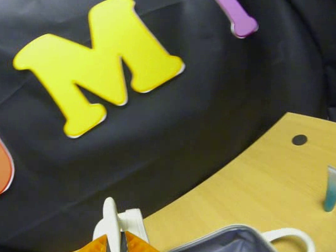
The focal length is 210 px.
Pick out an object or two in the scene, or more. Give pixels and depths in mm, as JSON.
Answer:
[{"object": "table", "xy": [271, 183], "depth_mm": 458}]

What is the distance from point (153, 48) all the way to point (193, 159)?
1.132 ft

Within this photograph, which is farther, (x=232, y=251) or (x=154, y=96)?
(x=154, y=96)

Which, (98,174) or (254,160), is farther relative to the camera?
(254,160)

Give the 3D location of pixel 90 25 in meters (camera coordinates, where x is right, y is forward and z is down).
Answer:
(-0.166, 0.407, -0.282)

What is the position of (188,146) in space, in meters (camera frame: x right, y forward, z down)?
(0.056, 0.537, 0.060)

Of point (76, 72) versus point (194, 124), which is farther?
point (194, 124)

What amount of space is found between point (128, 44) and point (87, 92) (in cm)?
16.7

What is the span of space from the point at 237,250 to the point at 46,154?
1.629 ft

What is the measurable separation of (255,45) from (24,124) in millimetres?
739

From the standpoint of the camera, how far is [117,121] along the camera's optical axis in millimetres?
460

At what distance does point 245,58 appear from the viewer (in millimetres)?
574

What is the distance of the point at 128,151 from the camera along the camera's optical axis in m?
0.479

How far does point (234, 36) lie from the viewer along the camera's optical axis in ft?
1.798

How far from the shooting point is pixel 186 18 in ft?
1.598

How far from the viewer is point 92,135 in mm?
445

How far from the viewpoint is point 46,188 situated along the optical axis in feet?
1.392

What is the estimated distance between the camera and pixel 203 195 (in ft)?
1.735
